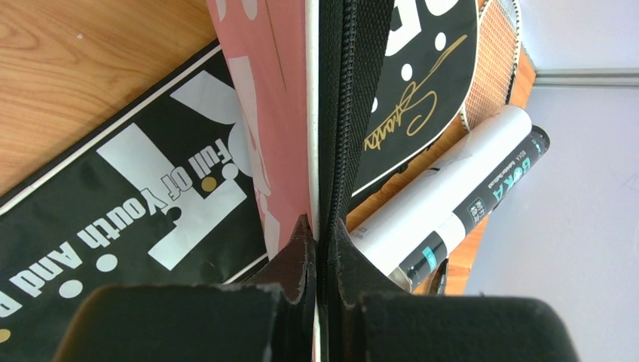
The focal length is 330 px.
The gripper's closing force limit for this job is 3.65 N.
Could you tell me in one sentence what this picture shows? A close-up from above a wooden surface shows a dark gripper at the bottom edge, a pink item with a black zip, black pieces printed with white lettering and dots, and a white cylindrical container with a dark label.
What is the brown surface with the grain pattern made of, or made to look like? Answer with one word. Wood
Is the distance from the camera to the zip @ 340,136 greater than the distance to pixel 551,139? no
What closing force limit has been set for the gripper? 3.65 N
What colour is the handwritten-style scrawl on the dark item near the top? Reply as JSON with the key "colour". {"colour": "gold"}
